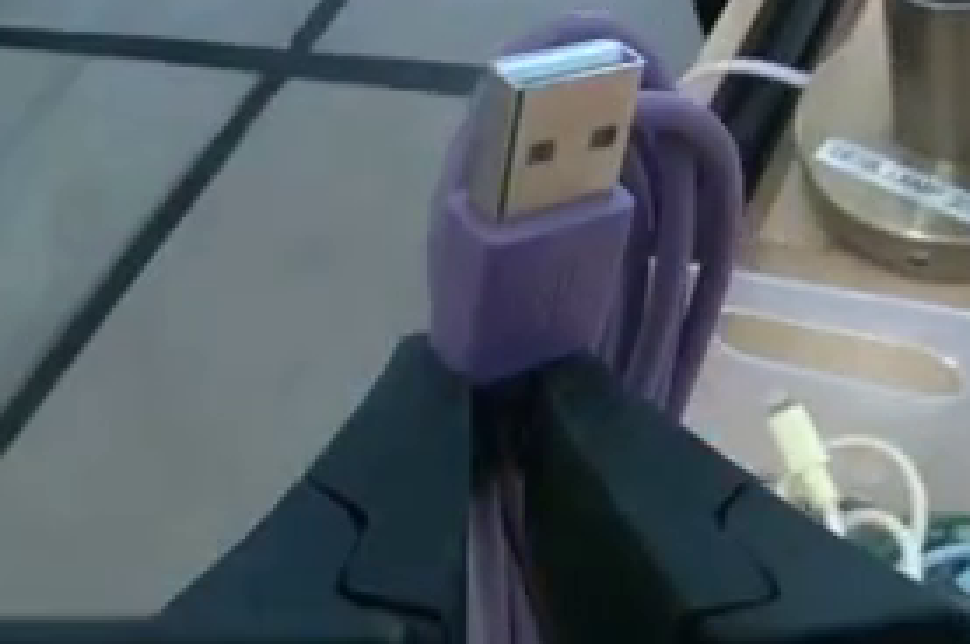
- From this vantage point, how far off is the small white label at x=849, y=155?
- 34.1 centimetres
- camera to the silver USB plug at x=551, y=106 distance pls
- 8.7 centimetres
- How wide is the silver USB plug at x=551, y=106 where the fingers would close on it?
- 1.3 centimetres
